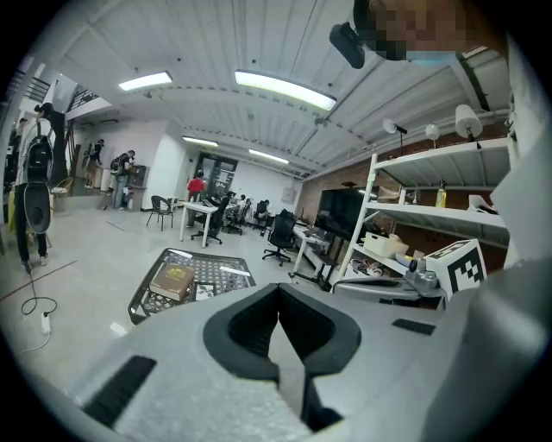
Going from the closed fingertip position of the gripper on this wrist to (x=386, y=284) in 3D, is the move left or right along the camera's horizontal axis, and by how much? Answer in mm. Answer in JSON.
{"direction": "right", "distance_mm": 151}

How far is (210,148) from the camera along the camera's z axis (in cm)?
438.1

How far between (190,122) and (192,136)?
0.438 m

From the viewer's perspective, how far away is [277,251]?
2785 millimetres

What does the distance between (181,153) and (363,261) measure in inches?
216.60

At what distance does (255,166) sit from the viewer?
473.2 cm

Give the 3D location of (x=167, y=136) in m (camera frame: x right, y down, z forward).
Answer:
(-3.075, -2.384, 2.731)

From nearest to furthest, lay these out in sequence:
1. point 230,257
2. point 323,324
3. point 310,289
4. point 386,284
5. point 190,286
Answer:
point 323,324
point 310,289
point 386,284
point 190,286
point 230,257

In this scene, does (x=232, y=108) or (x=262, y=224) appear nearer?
(x=232, y=108)

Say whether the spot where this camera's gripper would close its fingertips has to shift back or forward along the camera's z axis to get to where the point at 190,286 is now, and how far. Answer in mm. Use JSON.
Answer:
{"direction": "forward", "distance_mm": 448}

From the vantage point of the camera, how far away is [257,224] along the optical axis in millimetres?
5406

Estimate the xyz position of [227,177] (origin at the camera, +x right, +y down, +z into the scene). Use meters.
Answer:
(-1.830, -1.629, 4.723)

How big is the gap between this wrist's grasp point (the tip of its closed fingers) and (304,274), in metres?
2.618

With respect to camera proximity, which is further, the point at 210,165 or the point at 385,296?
the point at 210,165

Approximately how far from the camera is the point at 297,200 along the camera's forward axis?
4.930m

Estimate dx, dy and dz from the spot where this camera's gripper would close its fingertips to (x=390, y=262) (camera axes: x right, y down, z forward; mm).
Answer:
(821, 252, 622)

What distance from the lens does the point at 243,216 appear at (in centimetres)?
370.7

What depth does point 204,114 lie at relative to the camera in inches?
94.25

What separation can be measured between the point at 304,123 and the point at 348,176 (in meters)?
1.411

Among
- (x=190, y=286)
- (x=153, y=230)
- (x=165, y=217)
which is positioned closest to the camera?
(x=190, y=286)

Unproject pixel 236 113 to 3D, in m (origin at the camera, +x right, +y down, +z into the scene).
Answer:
(-0.822, -2.297, 2.299)

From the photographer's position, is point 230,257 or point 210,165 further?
point 210,165

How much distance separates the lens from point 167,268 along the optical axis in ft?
1.754

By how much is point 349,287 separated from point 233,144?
4.470 metres

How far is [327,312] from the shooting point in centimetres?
6.6

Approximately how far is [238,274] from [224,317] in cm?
84.1

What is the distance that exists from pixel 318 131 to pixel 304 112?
0.678m
